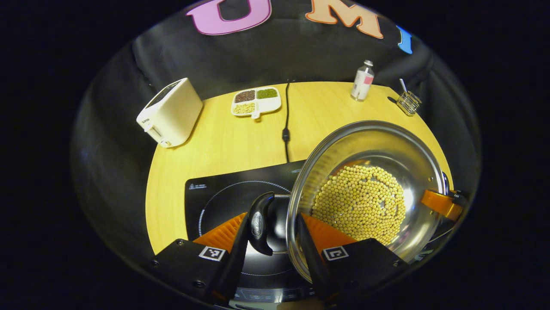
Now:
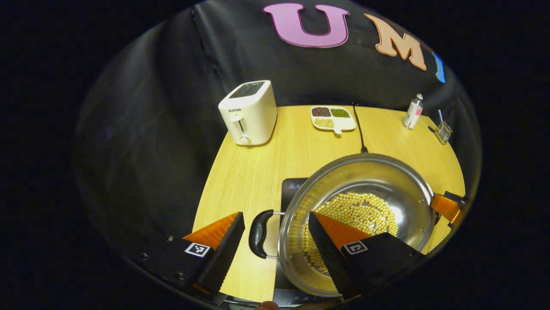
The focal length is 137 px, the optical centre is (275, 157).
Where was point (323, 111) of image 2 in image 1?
[247, 95]
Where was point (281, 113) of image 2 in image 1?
[206, 106]
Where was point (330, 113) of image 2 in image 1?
[254, 96]
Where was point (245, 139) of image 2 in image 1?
[165, 143]
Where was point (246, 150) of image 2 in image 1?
[172, 151]
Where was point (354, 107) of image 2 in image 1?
[288, 84]
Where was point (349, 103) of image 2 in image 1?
[283, 81]
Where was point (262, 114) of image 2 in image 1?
[172, 117]
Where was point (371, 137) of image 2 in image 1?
[301, 115]
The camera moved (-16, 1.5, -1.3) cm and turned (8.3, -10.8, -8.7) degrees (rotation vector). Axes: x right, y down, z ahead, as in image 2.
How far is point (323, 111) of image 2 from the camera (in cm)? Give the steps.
Same point in image 1: (247, 95)
Lens distortion: too large to triangulate
Estimated depth ≈ 47.2 cm
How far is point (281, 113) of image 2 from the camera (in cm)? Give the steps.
Same point in image 1: (206, 106)
Lens distortion: too large to triangulate
Estimated depth ≈ 51.4 cm
